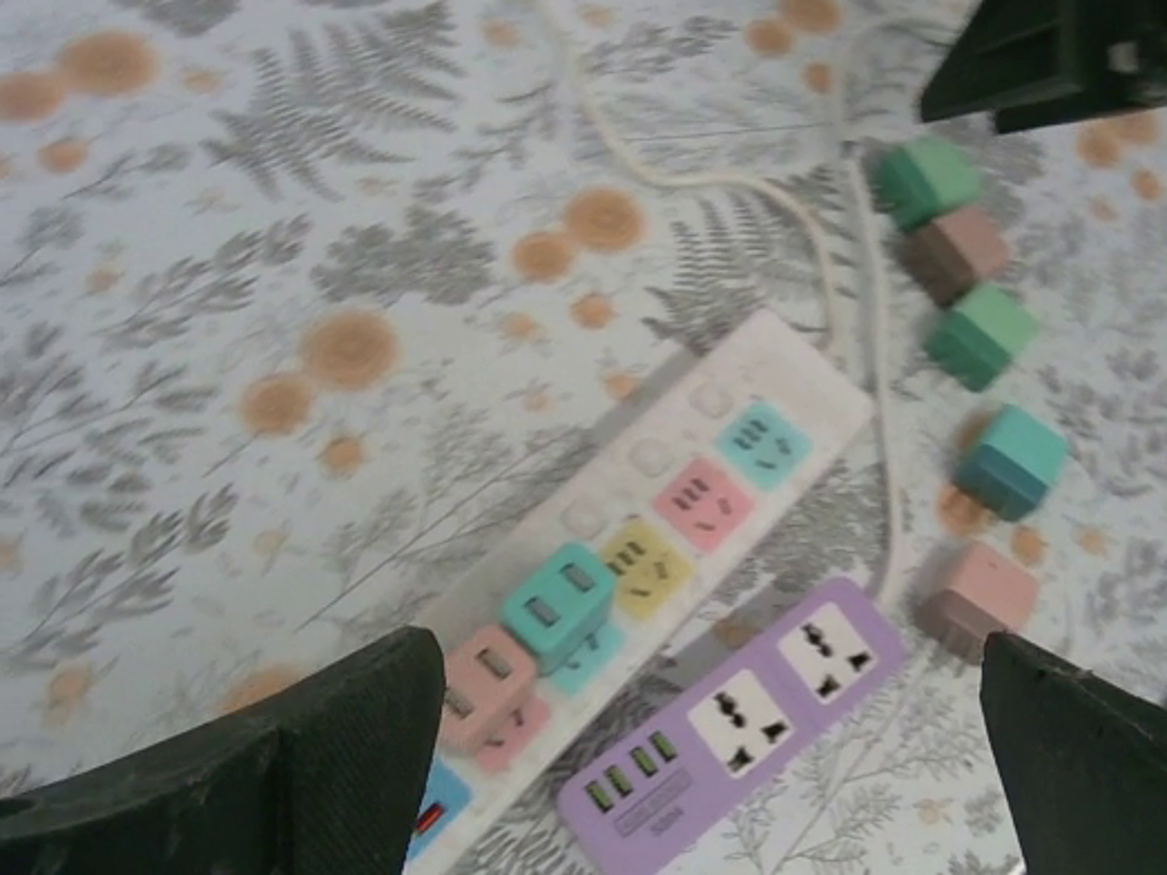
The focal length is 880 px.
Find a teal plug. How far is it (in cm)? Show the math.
Location: (1014, 463)
Edge pixels: (984, 505), (1041, 425)
Apparent span = √((1041 - 984)² + (505 - 425)²) = 98 px
Actual span ≈ 4.9 cm
Distance = focal length · actual span / apparent span = 880 · 4.9 / 98 = 44.0 cm
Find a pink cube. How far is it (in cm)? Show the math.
Location: (989, 592)
Edge pixels: (952, 647), (1010, 560)
Apparent span = √((1010 - 952)² + (647 - 560)²) = 105 px
Actual span ≈ 5.0 cm
Distance = focal length · actual span / apparent span = 880 · 5.0 / 105 = 41.9 cm
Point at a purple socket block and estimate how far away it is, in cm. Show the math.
Location: (757, 713)
Edge pixels: (585, 849), (876, 608)
Apparent span = √((876 - 585)² + (849 - 608)²) = 378 px
Actual span ≈ 15.8 cm
Distance = focal length · actual span / apparent span = 880 · 15.8 / 378 = 36.8 cm
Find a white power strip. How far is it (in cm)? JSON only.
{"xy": [766, 391], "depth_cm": 40.9}
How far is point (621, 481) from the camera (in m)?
0.38
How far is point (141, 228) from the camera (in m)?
0.40
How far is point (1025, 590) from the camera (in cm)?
41.1
